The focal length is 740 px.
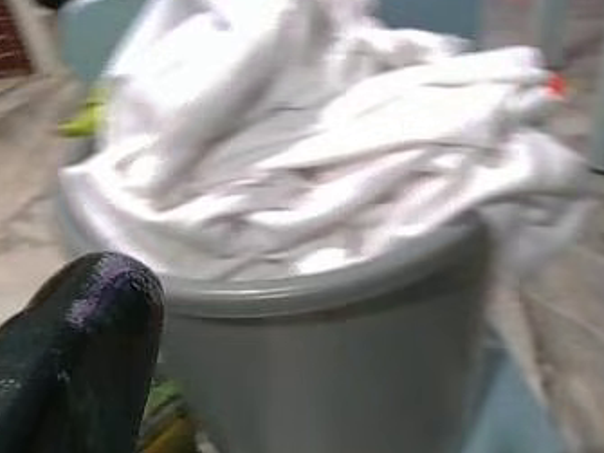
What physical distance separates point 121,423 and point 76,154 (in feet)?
1.518

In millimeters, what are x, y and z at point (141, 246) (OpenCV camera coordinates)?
(-93, 12, 434)

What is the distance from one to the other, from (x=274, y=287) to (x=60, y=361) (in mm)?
285

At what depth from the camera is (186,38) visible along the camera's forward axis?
0.528 meters

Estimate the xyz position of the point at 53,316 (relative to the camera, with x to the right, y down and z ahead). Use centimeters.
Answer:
(-2.6, 1.0, 7.9)

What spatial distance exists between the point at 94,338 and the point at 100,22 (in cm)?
58.8

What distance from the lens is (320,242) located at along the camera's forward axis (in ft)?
1.378

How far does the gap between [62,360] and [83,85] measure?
60.1 centimetres

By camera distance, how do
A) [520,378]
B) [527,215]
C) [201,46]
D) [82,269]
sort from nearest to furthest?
[82,269] → [527,215] → [201,46] → [520,378]

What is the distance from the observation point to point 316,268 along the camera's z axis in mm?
415

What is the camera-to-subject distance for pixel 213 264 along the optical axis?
0.435 m

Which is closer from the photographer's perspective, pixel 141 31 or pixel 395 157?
pixel 395 157

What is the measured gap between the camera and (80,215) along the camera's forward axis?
0.457 metres

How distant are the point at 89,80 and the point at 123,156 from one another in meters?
0.188

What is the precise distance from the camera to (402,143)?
407 mm

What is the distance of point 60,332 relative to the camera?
75mm

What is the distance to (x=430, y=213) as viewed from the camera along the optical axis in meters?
0.395

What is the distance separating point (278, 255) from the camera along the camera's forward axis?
42.9cm

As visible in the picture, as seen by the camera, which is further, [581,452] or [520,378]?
[581,452]

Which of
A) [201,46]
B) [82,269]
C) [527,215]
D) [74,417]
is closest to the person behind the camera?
[74,417]

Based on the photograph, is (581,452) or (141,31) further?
(581,452)

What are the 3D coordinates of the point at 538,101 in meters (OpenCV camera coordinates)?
(0.134, -0.070, 0.409)

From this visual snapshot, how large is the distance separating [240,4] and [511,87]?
0.212m
